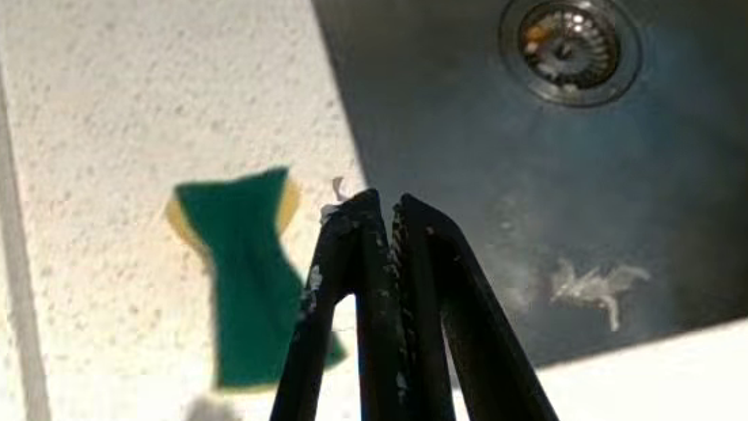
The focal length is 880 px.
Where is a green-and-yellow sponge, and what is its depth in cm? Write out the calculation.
Pixel: (250, 288)
Edges: (228, 180), (268, 395)
Size in pixels = sqrt((268 - 228)^2 + (395 - 180)^2) = 219 px
Actual size ≈ 9.5 cm
Distance = focal length * actual size / size in pixels = 880 * 9.5 / 219 = 38.2 cm
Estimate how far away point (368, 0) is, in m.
0.724
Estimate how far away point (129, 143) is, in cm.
39.9
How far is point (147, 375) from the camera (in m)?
0.370
